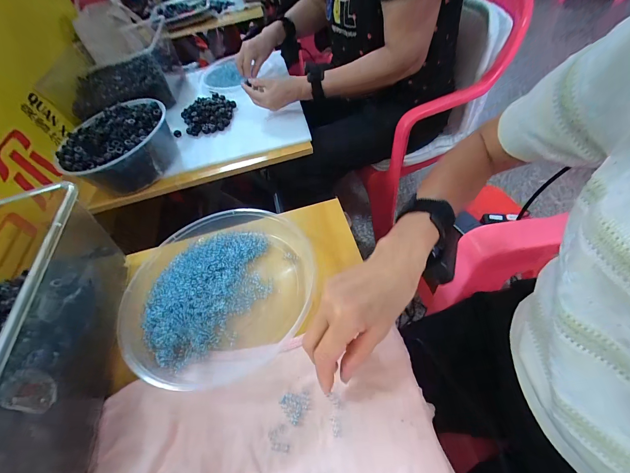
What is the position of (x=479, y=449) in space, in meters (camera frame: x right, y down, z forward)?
(0.228, 0.297, 0.396)

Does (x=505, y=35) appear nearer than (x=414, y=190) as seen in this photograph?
Yes

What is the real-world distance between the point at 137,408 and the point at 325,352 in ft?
0.717

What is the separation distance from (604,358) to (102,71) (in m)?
1.121

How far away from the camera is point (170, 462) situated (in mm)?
269

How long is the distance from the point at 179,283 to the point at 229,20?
1.270 m

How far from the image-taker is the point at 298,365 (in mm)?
301

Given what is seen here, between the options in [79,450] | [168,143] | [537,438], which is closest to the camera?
[79,450]

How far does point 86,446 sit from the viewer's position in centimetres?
27.7

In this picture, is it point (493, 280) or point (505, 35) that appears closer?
point (493, 280)

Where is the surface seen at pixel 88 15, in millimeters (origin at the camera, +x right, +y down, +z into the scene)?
(-657, -642, 828)

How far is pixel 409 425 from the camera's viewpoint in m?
0.260

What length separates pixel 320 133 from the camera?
629 mm

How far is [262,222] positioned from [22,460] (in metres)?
0.321

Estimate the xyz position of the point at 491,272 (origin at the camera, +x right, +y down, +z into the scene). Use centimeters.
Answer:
(26.9, 5.4, 43.5)

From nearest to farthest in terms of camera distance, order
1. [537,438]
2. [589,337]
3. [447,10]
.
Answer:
[589,337] < [537,438] < [447,10]

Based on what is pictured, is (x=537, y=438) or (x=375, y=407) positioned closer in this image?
(x=375, y=407)

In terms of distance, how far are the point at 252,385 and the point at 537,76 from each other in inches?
33.15

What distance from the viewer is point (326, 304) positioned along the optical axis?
24.8 centimetres

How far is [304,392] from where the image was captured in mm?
287

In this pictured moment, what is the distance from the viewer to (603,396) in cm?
24.1

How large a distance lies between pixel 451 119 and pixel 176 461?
2.679 feet

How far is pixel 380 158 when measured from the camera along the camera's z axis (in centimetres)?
72.5
